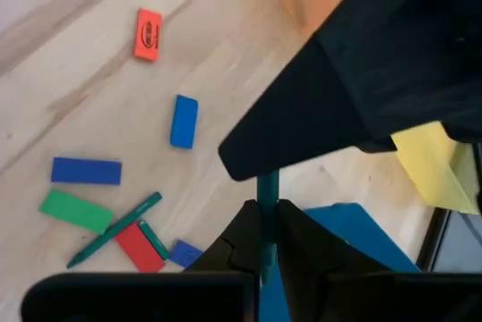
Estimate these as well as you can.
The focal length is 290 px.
If a gradient fades the image to black at its bottom edge, which of the green pen @ <116, 228> or the blue eraser @ <72, 170> would be dimmed more?
the green pen

Nudging the green pen @ <116, 228> so it sits nearer the image's vertical centre line means moving it which way, left or right?
right

Would cropping away the left half of this picture keep the green pen @ <116, 228> in view?
no

